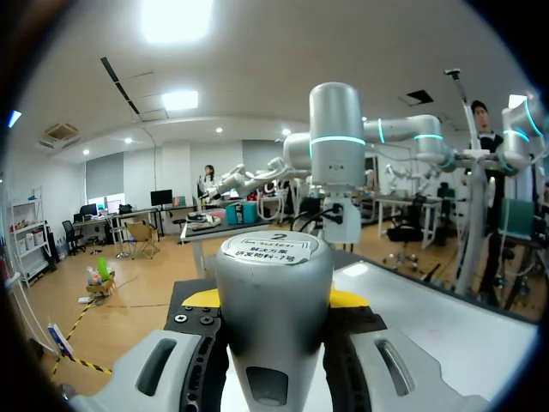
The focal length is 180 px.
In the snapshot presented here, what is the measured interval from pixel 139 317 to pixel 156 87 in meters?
2.850

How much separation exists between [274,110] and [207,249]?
9.848 ft

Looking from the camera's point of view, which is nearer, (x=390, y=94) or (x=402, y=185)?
(x=390, y=94)

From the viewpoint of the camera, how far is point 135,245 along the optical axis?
2892 mm

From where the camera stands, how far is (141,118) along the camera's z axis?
2394 mm

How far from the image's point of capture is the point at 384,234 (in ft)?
10.867

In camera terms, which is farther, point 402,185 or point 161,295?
point 402,185

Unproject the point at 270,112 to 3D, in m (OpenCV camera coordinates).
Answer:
(-0.179, -2.098, 3.420)

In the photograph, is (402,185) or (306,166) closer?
(306,166)

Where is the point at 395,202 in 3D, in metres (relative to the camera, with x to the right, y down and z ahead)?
(2.037, -0.168, 2.734)

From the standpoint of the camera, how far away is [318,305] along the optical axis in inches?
2.62

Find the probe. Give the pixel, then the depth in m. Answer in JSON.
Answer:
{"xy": [272, 282], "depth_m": 0.059}

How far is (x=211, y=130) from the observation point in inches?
149.51

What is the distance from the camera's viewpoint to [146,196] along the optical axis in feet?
12.785

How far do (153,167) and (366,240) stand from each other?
533.0 cm

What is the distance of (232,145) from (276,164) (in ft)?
12.521

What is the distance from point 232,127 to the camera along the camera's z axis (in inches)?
151.85

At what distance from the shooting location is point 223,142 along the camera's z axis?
4.609m
